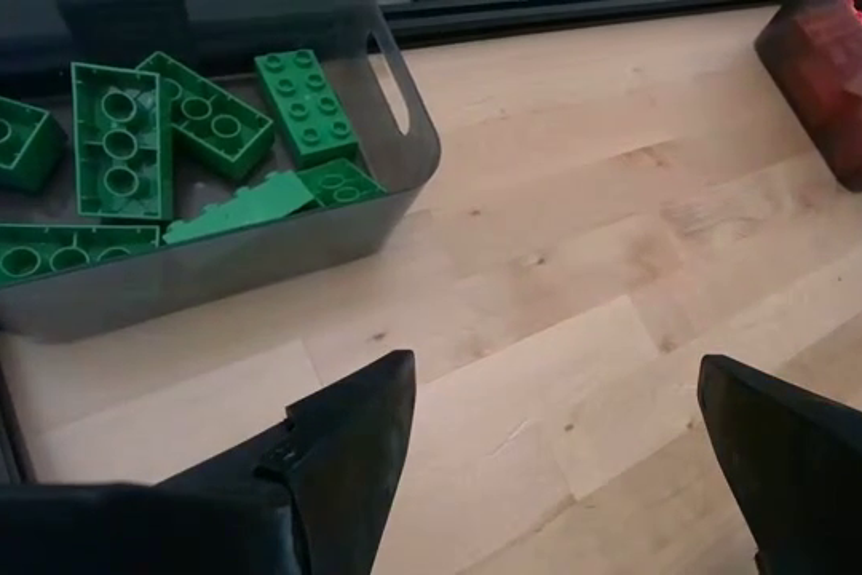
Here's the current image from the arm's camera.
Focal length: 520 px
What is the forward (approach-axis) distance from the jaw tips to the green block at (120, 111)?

~0.150 meters

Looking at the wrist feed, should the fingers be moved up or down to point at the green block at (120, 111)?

up

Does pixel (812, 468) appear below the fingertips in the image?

yes

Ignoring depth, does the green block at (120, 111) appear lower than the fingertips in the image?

no

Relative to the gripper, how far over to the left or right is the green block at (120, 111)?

0.188 meters to the left

